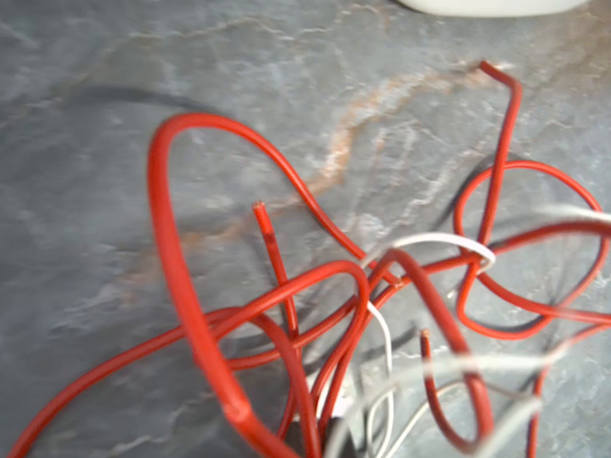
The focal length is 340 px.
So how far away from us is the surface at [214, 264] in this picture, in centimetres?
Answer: 9.9
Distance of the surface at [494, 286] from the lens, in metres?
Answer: 0.144
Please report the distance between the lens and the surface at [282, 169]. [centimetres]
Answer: 10.9
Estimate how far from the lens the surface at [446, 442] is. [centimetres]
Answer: 12.9
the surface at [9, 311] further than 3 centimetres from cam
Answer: Yep
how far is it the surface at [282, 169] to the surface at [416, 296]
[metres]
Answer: 0.067
